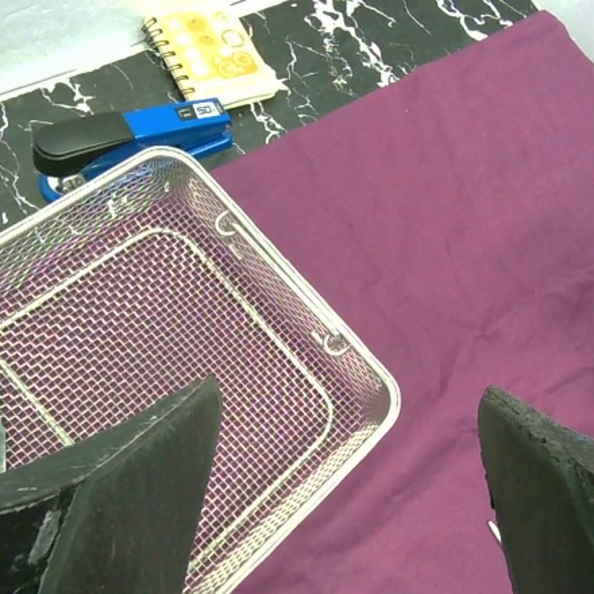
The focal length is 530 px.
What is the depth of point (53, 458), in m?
0.090
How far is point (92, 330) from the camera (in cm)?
37.3
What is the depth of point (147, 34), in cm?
45.2
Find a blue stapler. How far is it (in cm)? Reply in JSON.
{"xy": [74, 149], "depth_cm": 35.4}
